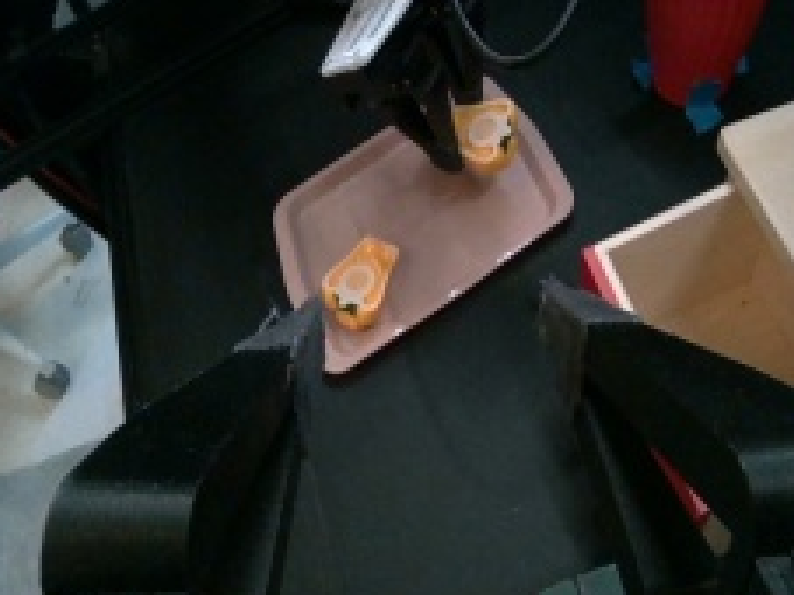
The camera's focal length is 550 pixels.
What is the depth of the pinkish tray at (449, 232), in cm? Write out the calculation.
Actual size ~ 14.2 cm
Opposite edges: (361, 144), (460, 292)
Apparent size = sqrt((460 - 361)**2 + (292 - 144)**2) = 178 px
Depth = focal length * actual size / apparent size = 550 * 14.2 / 178 = 43.9 cm
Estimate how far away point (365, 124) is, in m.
0.500
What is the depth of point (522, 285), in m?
0.384
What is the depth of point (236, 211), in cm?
47.9
